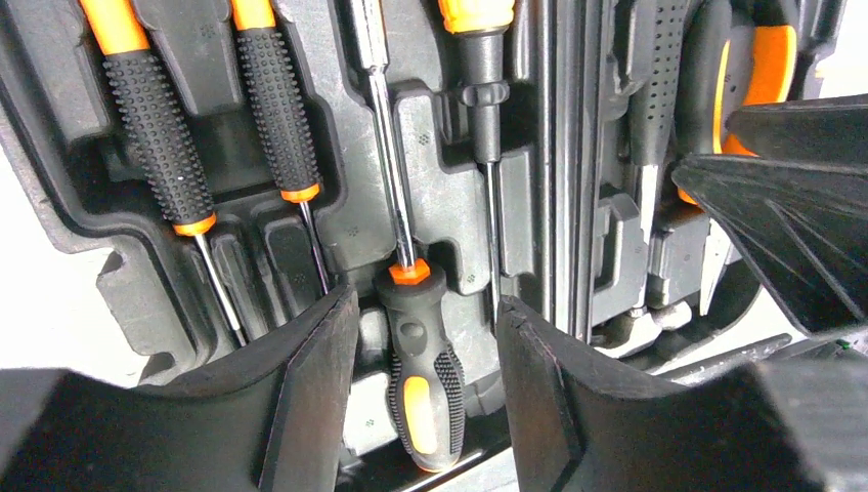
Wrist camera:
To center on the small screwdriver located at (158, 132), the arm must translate left.
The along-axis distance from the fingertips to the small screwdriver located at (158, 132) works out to 0.009 m.
